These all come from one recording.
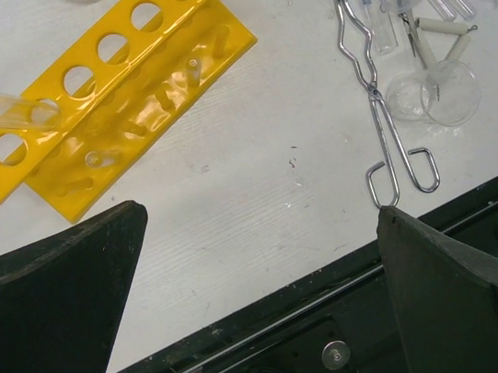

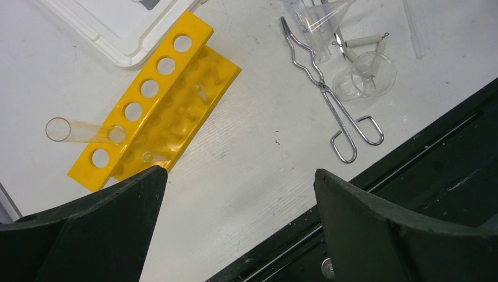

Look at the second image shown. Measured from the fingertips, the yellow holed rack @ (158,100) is 176 mm away.
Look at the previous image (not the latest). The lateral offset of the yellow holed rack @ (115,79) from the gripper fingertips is 104 mm left.
